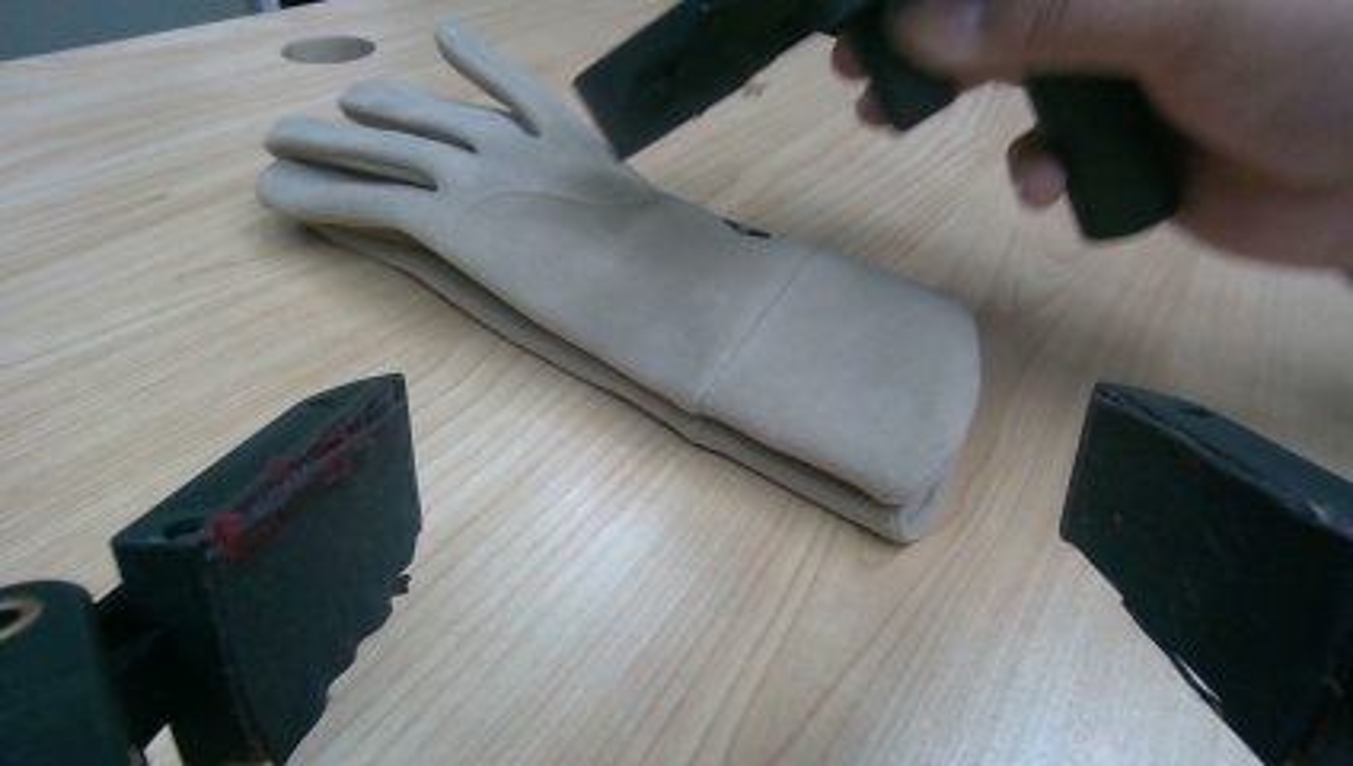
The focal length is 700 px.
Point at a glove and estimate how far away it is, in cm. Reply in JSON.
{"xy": [796, 359], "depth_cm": 17.8}
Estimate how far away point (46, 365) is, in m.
0.191
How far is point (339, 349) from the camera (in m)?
0.204
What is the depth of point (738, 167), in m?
0.312
